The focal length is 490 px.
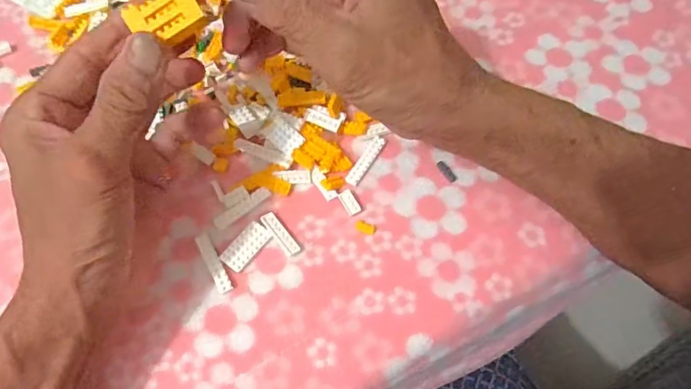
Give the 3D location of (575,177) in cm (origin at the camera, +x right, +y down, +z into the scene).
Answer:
(11.9, -0.8, 25.8)

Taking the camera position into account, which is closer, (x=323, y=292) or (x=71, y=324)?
(x=71, y=324)

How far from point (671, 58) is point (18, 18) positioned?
48.9 centimetres

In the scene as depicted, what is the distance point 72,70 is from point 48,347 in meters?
0.128

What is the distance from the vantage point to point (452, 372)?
1.302ft

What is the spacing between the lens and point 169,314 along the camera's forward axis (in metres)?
0.276

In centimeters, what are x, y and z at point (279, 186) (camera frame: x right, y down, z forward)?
(-4.3, -0.5, 31.5)

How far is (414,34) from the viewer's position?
220mm

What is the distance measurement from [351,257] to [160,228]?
0.121 meters

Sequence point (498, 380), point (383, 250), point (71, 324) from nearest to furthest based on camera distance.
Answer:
point (71, 324) < point (383, 250) < point (498, 380)

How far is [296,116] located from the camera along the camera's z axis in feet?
1.086

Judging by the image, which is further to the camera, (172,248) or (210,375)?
(172,248)

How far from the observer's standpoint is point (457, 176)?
32.0cm

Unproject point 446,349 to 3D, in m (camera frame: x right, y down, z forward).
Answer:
(0.060, 0.092, 0.285)

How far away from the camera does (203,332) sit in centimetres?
27.2

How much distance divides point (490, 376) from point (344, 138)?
296mm

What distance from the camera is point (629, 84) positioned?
1.151ft

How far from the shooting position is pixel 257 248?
0.965 ft

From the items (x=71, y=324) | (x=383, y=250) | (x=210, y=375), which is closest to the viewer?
(x=71, y=324)

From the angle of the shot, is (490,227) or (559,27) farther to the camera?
(559,27)

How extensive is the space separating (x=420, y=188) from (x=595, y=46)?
17.3 cm

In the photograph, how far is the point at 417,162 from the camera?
0.325 metres

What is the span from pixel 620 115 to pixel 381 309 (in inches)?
8.29
